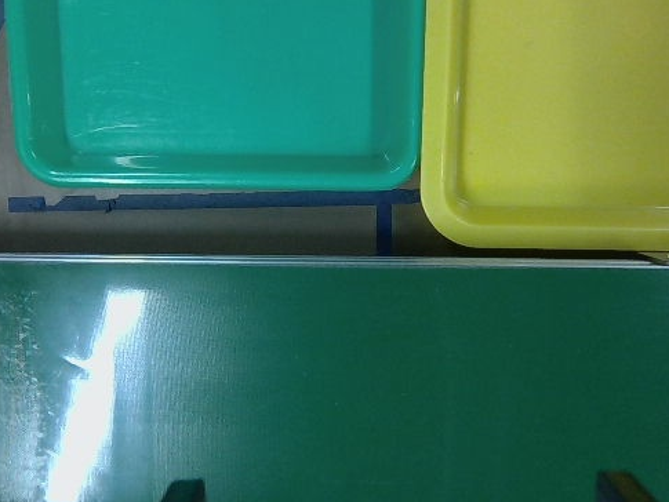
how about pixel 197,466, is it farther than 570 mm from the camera no
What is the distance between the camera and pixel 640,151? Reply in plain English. Somewhere near 402 mm.
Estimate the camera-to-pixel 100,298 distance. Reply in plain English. 363 mm.
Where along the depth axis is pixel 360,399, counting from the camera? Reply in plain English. It's 363 mm away.
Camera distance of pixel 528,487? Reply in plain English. I'd estimate 366 mm.
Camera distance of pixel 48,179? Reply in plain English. Maybe 401 mm.
